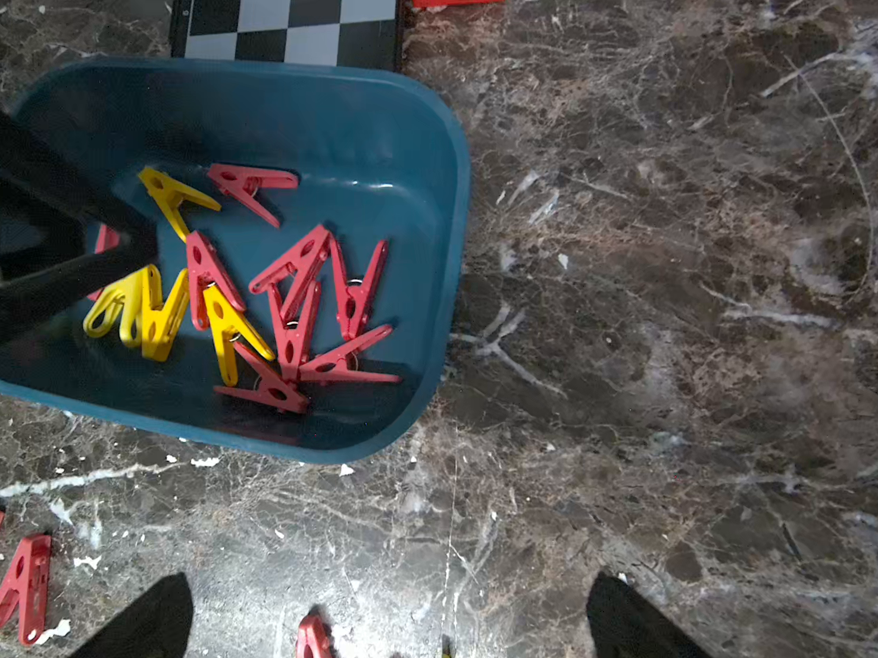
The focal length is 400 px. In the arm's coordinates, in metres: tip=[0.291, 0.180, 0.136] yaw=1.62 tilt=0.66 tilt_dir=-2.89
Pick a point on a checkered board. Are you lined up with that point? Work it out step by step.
Checkered board: at (299, 30)
Spot straight below the gripper: (422, 508)
Error right in the picture ≈ -0.069 m
Error up in the picture ≈ 0.253 m
Picture right, in the arm's axes = (cos(yaw), sin(yaw)) = (cos(1.62), sin(1.62)) = (-0.049, 0.999)
Picture up, in the arm's axes = (-sin(yaw), cos(yaw)) = (-0.999, -0.049)
Move = error right * picture right + error up * picture up = -0.069 * (-0.049, 0.999) + 0.253 * (-0.999, -0.049) = (-0.249, -0.081) m
Target = tip + move = (0.291, 0.180) + (-0.249, -0.081) = (0.042, 0.099) m
Length of the move = sqrt((-0.249)^2 + (-0.081)^2) = 0.262 m
Lined up (within 0.02 m)? 0.262 >= 0.02, so no
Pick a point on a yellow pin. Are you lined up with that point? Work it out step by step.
Yellow pin: at (168, 191)
Spot straight below the gripper: (422, 508)
Error right in the picture ≈ -0.158 m
Error up in the picture ≈ 0.174 m
Picture right, in the arm's axes = (cos(yaw), sin(yaw)) = (cos(1.62), sin(1.62)) = (-0.049, 0.999)
Picture up, in the arm's axes = (-sin(yaw), cos(yaw)) = (-0.999, -0.049)
Move = error right * picture right + error up * picture up = -0.158 * (-0.049, 0.999) + 0.174 * (-0.999, -0.049) = (-0.166, -0.166) m
Target = tip + move = (0.291, 0.180) + (-0.166, -0.166) = (0.125, 0.014) m
Length of the move = sqrt((-0.166)^2 + (-0.166)^2) = 0.235 m
Lined up (within 0.02 m)? 0.235 >= 0.02, so no
